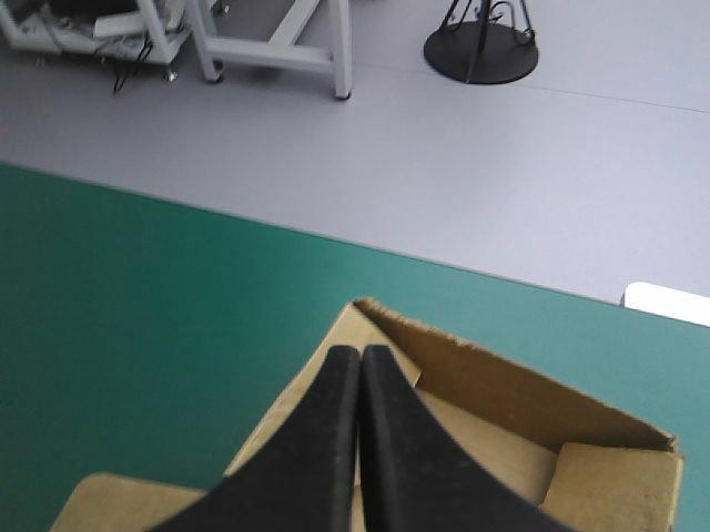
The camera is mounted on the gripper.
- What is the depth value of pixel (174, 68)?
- 253 cm
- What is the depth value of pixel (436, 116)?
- 223 cm
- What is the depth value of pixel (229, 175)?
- 204 cm
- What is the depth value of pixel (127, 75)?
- 249 cm
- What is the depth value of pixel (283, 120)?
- 225 cm
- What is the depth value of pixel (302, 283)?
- 66 cm
